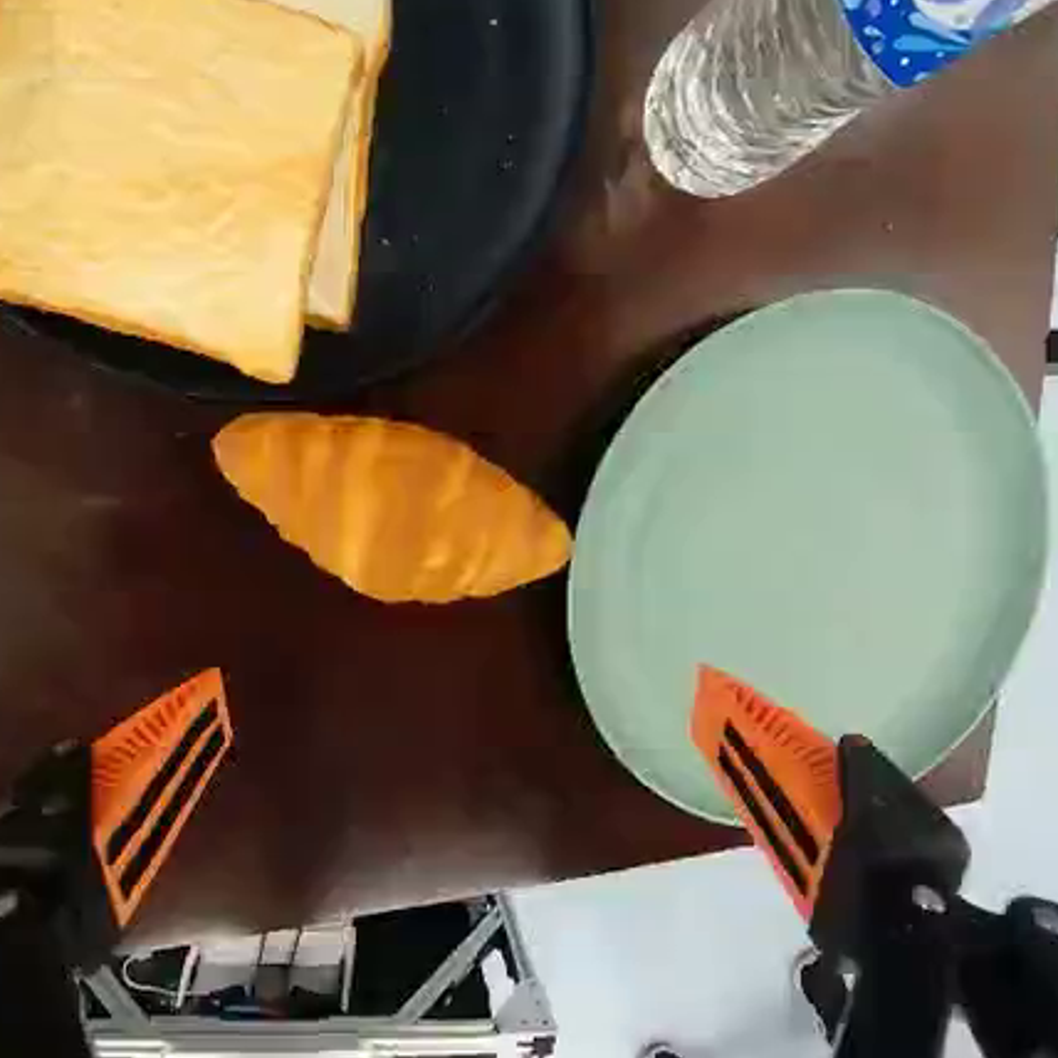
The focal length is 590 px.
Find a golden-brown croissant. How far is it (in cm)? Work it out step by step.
Location: (396, 510)
Opposite edges: (253, 413), (514, 587)
Apparent span = sqrt((514 - 253)^2 + (587 - 413)^2) = 314 px
Actual span ≈ 11.7 cm
Distance from the camera = focal length * actual span / apparent span = 590 * 11.7 / 314 = 22.0 cm
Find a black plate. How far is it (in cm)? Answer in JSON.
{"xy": [515, 191], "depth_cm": 22.4}
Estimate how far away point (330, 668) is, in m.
0.258
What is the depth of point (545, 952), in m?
1.273
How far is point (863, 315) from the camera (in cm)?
25.5
